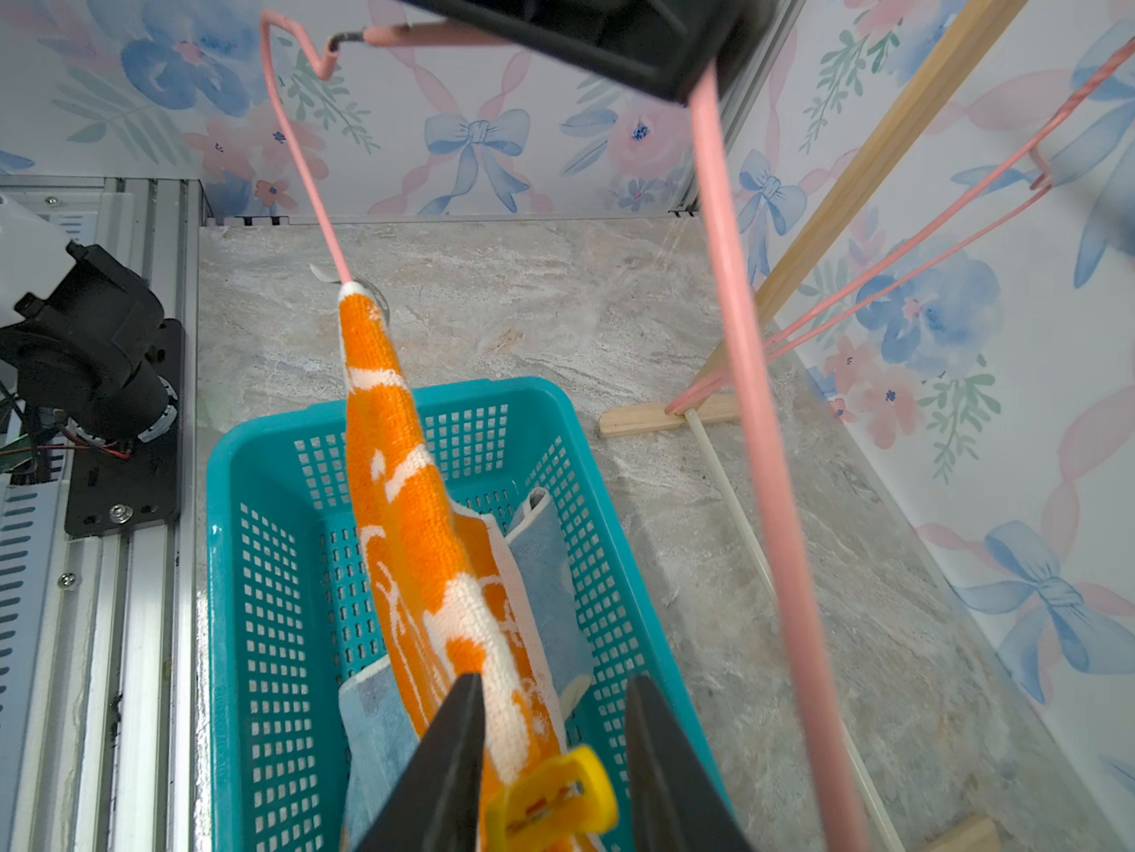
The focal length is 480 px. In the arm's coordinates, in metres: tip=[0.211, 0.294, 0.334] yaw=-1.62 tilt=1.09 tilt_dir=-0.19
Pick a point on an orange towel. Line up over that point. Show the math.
Orange towel: pixel (401, 525)
Going straight down, the gripper lands at: (452, 756)
Offset right in the picture ~ -0.043 m
Offset up in the picture ~ 0.049 m
Picture right, in the arm's axes = (cos(yaw), sin(yaw)) = (cos(-1.62), sin(-1.62)) = (-0.049, -0.999)
Picture up, in the arm's axes = (-sin(yaw), cos(yaw)) = (0.999, -0.049)
Move = offset right * picture right + offset up * picture up = -0.043 * (-0.049, -0.999) + 0.049 * (0.999, -0.049) = (0.051, 0.041) m
Goal = tip + move = (0.211, 0.294) + (0.051, 0.041) = (0.262, 0.335) m
Distance to move = sqrt(0.051**2 + 0.041**2) = 0.065 m
Lined up before the move (within 0.02 m)? 0.065 >= 0.02, so no
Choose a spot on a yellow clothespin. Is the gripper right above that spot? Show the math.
Yellow clothespin: pixel (519, 826)
Going straight down, the gripper lands at: (452, 756)
Offset right in the picture ~ -0.009 m, after correcting for the viewing angle (in raw pixels, the point is right of the landing spot)
Offset up in the picture ~ -0.018 m
Picture right, in the arm's axes = (cos(yaw), sin(yaw)) = (cos(-1.62), sin(-1.62)) = (-0.049, -0.999)
Picture up, in the arm's axes = (-sin(yaw), cos(yaw)) = (0.999, -0.049)
Move = offset right * picture right + offset up * picture up = -0.009 * (-0.049, -0.999) + (-0.018) * (0.999, -0.049) = (-0.018, 0.010) m
Goal = tip + move = (0.211, 0.294) + (-0.018, 0.010) = (0.193, 0.304) m
Distance to move = sqrt((-0.018)**2 + 0.010**2) = 0.021 m
Lined up (within 0.02 m)? 0.021 >= 0.02, so no
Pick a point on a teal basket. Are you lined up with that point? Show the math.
Teal basket: pixel (296, 634)
Going straight down, the gripper lands at: (452, 756)
Offset right in the picture ~ -0.123 m
Offset up in the picture ~ 0.067 m
Picture right, in the arm's axes = (cos(yaw), sin(yaw)) = (cos(-1.62), sin(-1.62)) = (-0.049, -0.999)
Picture up, in the arm's axes = (-sin(yaw), cos(yaw)) = (0.999, -0.049)
Move = offset right * picture right + offset up * picture up = -0.123 * (-0.049, -0.999) + 0.067 * (0.999, -0.049) = (0.073, 0.120) m
Goal = tip + move = (0.211, 0.294) + (0.073, 0.120) = (0.284, 0.414) m
Distance to move = sqrt(0.073**2 + 0.120**2) = 0.140 m
Lined up (within 0.02 m)? 0.140 >= 0.02, so no
